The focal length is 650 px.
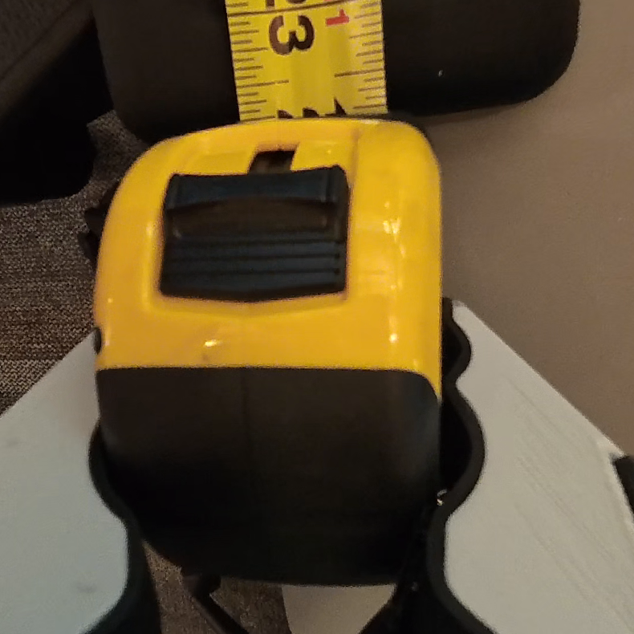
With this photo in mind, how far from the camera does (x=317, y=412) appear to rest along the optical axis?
0.282 ft

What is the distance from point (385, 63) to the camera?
0.464 feet

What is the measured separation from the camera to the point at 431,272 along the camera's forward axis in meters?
0.093

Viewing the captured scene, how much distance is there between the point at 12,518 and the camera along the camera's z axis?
0.078 m

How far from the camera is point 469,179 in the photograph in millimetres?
164

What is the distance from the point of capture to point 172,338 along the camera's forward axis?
87mm
